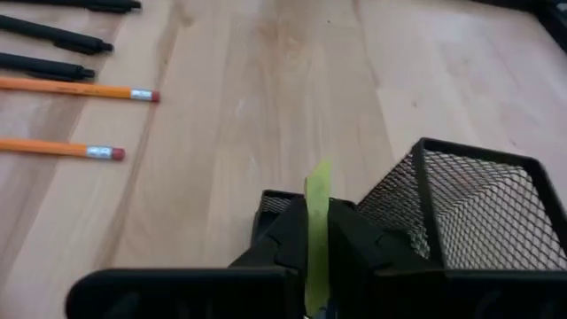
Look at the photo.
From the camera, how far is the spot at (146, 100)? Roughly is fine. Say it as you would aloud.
Two hundred eight millimetres.
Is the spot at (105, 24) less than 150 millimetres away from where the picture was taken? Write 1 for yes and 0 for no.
0
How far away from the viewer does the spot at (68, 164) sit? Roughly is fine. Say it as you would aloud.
One hundred seventy-four millimetres.
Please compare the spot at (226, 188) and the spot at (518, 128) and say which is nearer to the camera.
The spot at (226, 188).
